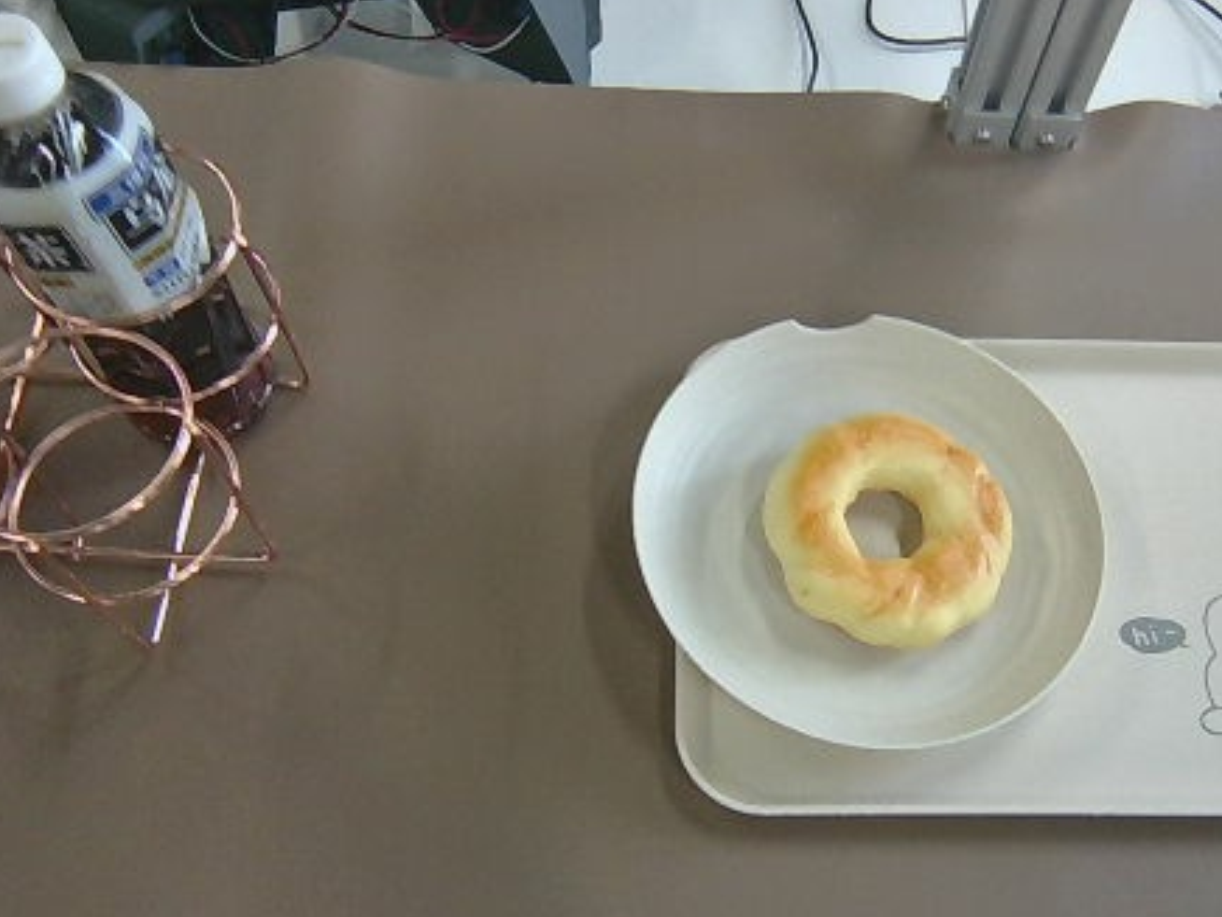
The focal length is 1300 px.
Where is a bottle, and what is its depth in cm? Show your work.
Position in the image: (65, 164)
Endpoints: (34, 276), (176, 171)
Apparent size = √((176 - 34)² + (276 - 171)²) = 177 px
True size ≈ 6.1 cm
Depth = focal length × true size / apparent size = 1300 × 6.1 / 177 = 44.8 cm
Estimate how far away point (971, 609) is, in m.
0.530
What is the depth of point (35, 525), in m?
0.563
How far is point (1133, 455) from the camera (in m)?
0.593
